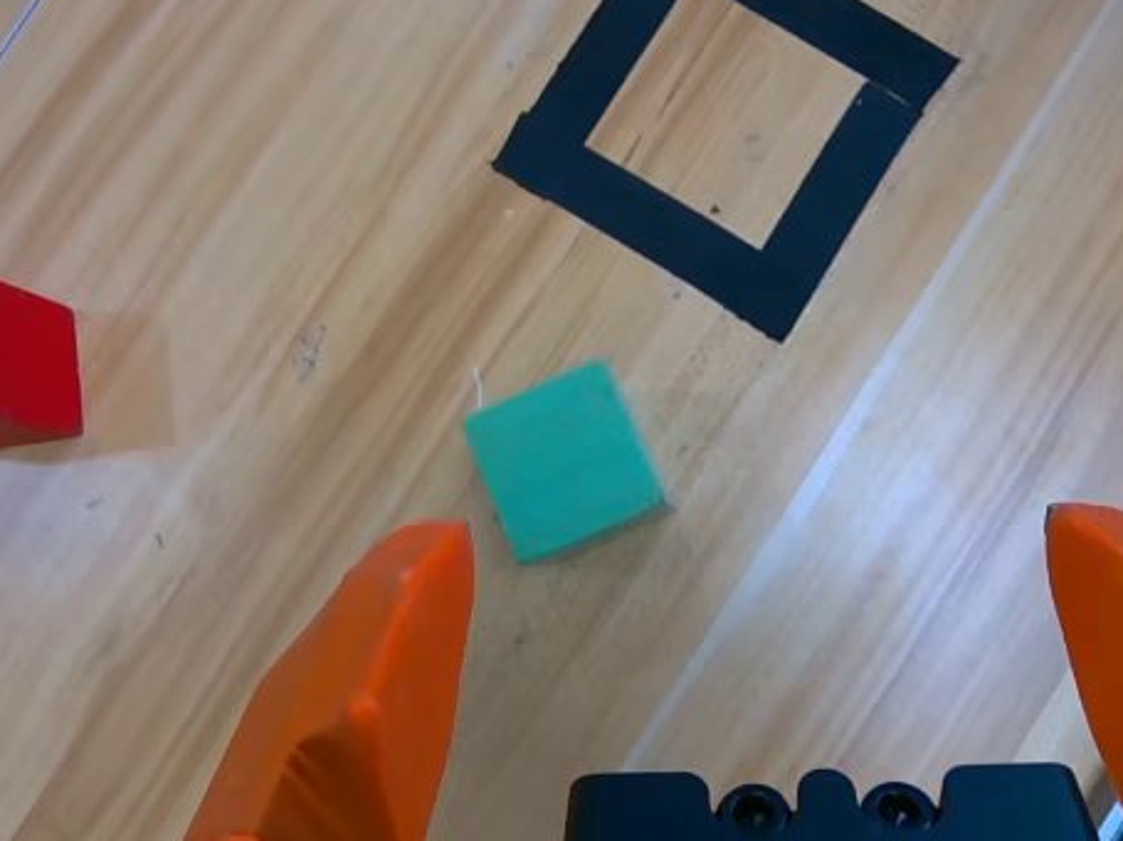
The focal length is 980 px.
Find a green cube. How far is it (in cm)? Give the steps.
Pixel: (559, 450)
Endpoints: (532, 390), (596, 537)
Apparent span = √((596 − 532)² + (537 − 390)²) = 160 px
Physical span ≈ 4.1 cm
Depth = focal length × physical span ÷ apparent span = 980 × 4.1 ÷ 160 = 25.1 cm
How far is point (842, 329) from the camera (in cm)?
28.4
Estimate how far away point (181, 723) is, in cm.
28.3
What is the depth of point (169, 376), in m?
0.292
